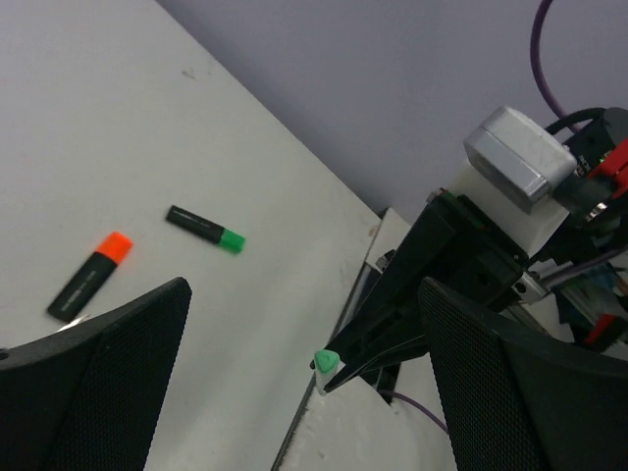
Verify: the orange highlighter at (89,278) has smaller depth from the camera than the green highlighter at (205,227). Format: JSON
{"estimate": true}

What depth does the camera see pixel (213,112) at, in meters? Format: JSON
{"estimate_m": 0.642}

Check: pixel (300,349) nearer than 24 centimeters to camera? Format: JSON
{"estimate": false}

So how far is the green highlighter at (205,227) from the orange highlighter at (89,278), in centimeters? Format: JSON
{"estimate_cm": 15.2}

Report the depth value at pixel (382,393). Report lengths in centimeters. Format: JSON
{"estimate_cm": 55.3}

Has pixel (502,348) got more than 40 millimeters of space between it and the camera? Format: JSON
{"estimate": true}

